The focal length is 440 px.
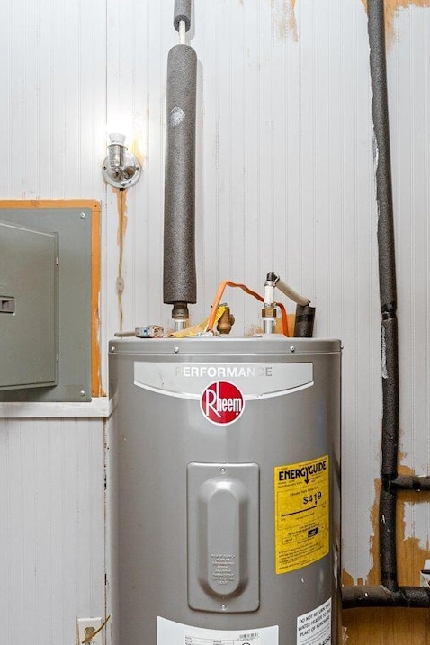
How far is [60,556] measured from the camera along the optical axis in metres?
1.10

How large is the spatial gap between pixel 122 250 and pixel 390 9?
3.09 ft

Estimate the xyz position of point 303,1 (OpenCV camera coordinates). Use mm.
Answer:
(228, -831, 1163)

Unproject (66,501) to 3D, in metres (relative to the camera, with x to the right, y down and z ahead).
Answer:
(-0.38, 0.46, 1.11)

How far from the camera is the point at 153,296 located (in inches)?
44.9

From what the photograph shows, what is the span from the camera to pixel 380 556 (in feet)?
3.68

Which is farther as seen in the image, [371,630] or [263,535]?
[371,630]

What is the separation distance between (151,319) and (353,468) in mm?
646

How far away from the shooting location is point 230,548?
0.68 metres

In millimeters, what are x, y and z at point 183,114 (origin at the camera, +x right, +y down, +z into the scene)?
(-71, -458, 978)

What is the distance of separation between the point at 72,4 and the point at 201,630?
143cm

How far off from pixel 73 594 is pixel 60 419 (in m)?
0.44

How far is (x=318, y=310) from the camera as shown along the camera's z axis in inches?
45.2

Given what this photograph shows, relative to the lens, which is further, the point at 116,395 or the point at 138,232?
the point at 138,232

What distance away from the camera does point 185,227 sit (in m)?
0.98

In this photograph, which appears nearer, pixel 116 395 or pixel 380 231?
pixel 116 395

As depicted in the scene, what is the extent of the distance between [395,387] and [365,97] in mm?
751

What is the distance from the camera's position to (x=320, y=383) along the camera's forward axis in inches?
29.8

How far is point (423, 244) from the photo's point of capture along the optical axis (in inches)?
46.3

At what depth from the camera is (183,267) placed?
38.1 inches

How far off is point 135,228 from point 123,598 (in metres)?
0.82
